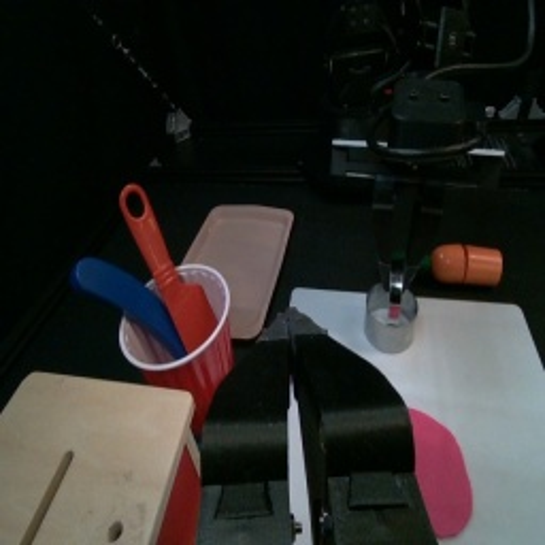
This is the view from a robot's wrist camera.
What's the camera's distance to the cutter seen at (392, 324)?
The cutter seen at (392, 324) has a depth from the camera of 34.2 cm.
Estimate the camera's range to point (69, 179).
In camera coordinates, point (69, 179) has a depth of 50.7 cm.
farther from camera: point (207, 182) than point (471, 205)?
Yes
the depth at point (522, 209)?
The camera depth at point (522, 209) is 47.2 cm.
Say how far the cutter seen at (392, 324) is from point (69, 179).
The vector from the cutter seen at (392, 324) to point (69, 179) has a length of 48.9 cm.
